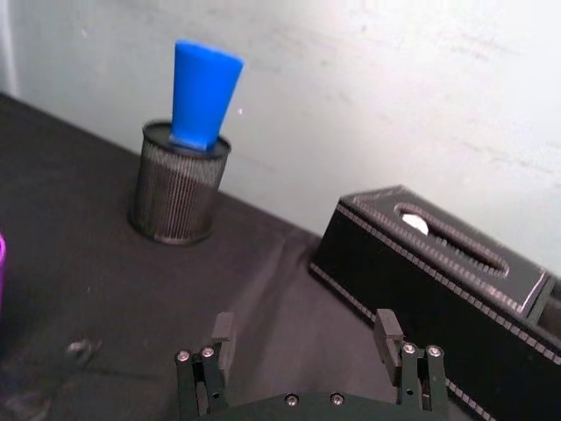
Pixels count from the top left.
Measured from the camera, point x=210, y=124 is 0.32 m away.
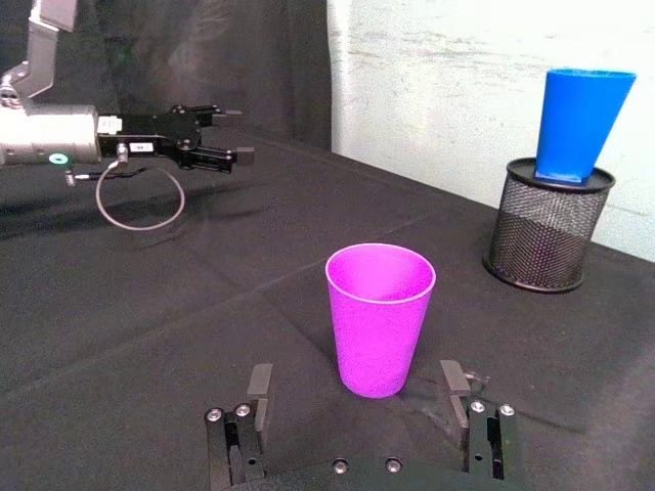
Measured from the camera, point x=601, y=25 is 0.58 m away.
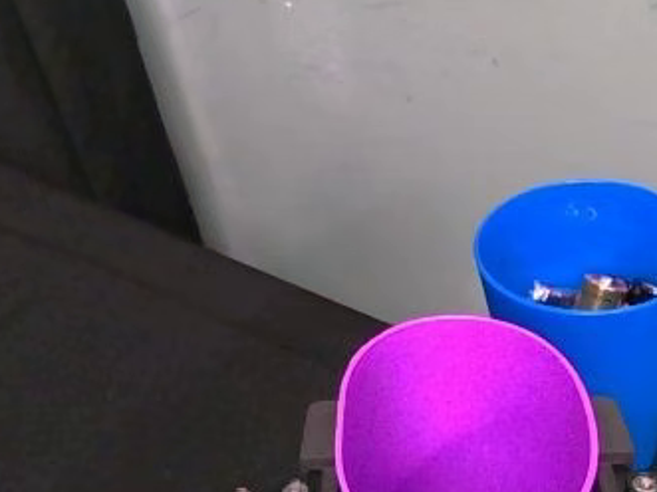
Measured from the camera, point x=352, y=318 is 0.47 m away.
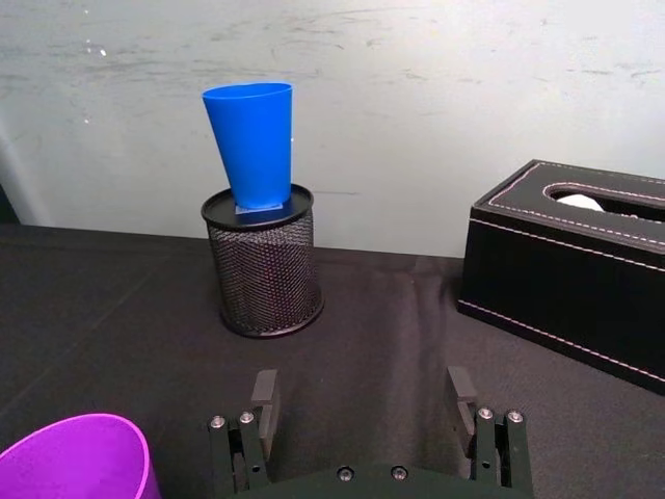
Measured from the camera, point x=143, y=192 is 0.80 m away.
